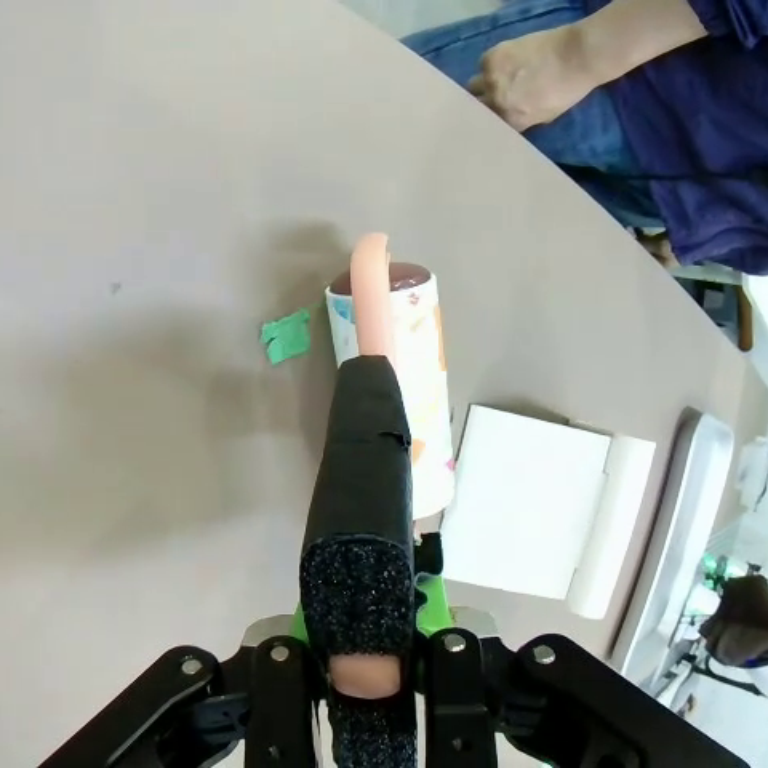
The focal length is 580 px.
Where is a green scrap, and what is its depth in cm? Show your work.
Pixel: (287, 336)
Opposite edges: (282, 319), (297, 356)
Size in pixels = √((297 − 282)² + (356 − 319)²) = 40 px
Real size ≈ 1.7 cm
Depth = focal length × real size / size in pixels = 580 × 1.7 / 40 = 24.6 cm
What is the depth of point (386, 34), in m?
0.235
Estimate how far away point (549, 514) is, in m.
0.310
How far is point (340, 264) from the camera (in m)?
0.244
